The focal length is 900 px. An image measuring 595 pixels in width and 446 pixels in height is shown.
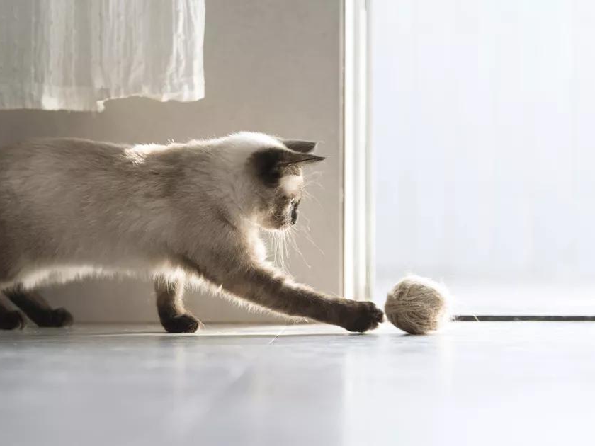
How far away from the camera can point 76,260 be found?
94.0 inches

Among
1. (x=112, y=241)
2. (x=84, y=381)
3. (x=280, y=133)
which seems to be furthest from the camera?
(x=280, y=133)

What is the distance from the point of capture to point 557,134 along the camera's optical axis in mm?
3036

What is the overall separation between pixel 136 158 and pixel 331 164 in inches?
26.4

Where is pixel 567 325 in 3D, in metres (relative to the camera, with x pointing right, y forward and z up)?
(0.80, 2.70, -0.30)

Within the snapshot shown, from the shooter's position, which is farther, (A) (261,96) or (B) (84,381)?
(A) (261,96)

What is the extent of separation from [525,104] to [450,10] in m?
0.40

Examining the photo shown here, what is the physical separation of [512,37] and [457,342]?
52.3 inches

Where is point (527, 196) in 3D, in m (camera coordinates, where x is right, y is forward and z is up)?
(0.77, 3.05, 0.09)

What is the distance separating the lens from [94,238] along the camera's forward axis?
234cm

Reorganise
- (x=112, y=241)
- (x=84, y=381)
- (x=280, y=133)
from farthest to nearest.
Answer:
1. (x=280, y=133)
2. (x=112, y=241)
3. (x=84, y=381)

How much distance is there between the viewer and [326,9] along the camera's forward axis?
9.21ft

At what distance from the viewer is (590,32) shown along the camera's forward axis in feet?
9.86

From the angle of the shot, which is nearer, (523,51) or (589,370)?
(589,370)

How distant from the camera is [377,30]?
9.99 feet

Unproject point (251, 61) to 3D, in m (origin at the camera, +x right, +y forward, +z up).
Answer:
(-0.15, 2.82, 0.51)

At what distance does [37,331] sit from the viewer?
2422mm

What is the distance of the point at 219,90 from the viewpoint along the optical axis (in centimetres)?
282

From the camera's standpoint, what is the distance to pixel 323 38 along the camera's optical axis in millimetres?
2807

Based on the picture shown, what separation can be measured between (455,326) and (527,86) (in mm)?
895

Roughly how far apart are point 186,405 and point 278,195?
1.23 meters

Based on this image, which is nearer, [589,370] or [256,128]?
[589,370]

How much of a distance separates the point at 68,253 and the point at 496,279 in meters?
1.44
